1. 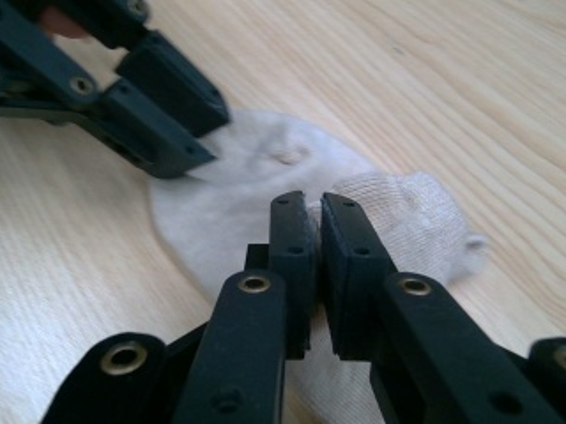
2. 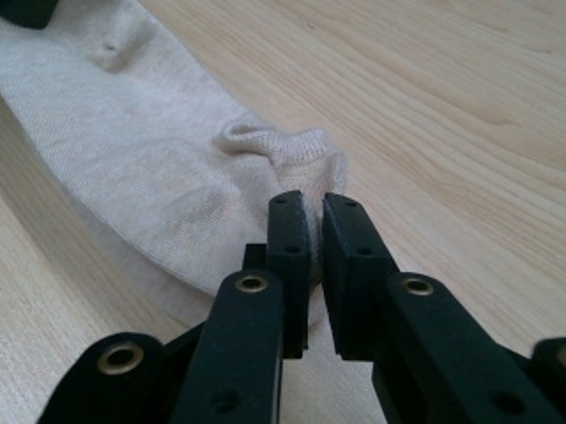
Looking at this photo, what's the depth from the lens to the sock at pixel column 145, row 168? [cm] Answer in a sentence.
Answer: I'd say 11.7 cm.
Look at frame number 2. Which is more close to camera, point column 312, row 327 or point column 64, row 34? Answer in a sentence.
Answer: The nearer one is point column 312, row 327.
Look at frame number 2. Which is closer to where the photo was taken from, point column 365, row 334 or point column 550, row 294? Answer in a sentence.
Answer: That would be point column 365, row 334.
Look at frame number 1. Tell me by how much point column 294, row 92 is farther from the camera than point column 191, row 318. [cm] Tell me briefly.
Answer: Around 5.8 cm deeper.
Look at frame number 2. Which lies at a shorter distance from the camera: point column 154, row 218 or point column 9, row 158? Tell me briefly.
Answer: Point column 154, row 218, it seems.
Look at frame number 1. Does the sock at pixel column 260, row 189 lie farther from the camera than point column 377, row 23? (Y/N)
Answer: N
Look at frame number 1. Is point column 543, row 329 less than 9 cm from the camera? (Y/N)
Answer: N
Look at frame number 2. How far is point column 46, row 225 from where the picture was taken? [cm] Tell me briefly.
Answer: Approximately 14.9 cm.
